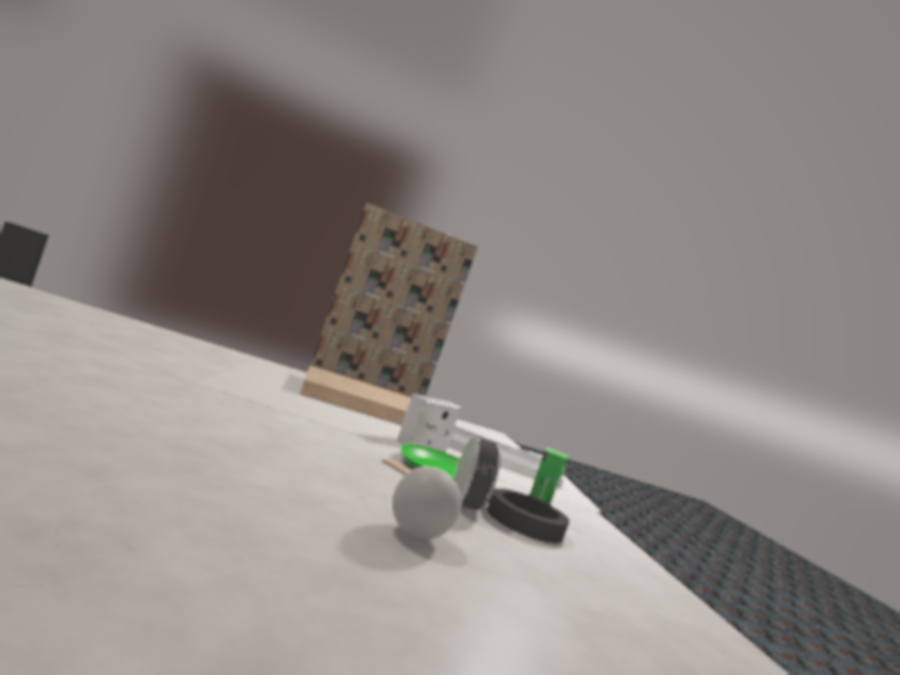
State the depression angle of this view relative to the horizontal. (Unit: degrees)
Around 1°.
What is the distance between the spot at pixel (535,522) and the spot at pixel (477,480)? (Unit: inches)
Around 3 inches.
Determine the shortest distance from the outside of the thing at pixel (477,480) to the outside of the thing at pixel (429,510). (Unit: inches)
Around 3 inches.
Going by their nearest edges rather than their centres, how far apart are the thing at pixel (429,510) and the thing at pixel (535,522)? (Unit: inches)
Around 5 inches.
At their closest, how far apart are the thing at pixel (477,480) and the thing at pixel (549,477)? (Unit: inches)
Around 3 inches.
